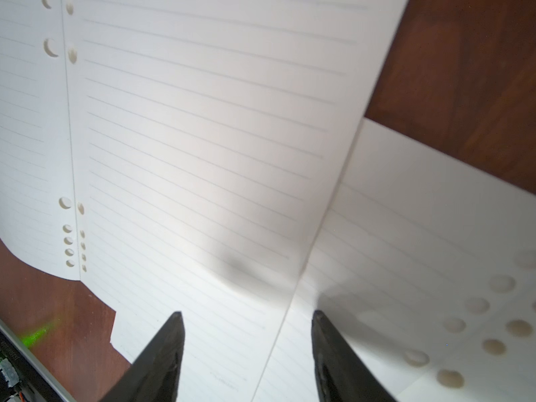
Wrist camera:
[request] Someone sees this photo directly on a screen. Which half, right or left, should they look at to find the notebook at (160, 123)?
[reply] left
[request] If a robot sorting these two by position mixed up its rule and ordered them right-to-left instead of left-to-right, which comes first, the notebook at (160, 123) or the page at (4, 39)?
[reply] the notebook
[request] Scanning the image from left to right, would you reach the page at (4, 39) before or after the gripper?
[reply] before
